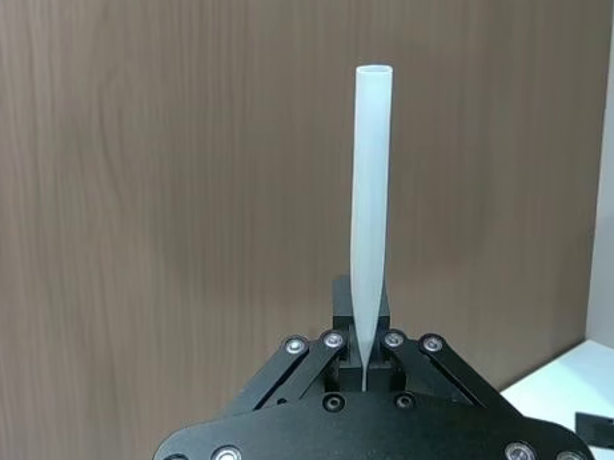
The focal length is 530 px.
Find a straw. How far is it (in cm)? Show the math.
Pixel: (370, 200)
Endpoints: (362, 368), (374, 66)
Size in pixels = √((374 − 362)² + (368 − 66)²) = 302 px
Real size ≈ 9.1 cm
Distance = focal length × real size / size in pixels = 530 × 9.1 / 302 = 16.0 cm
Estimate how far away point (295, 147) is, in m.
0.419
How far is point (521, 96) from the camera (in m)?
0.615
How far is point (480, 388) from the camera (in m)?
0.152
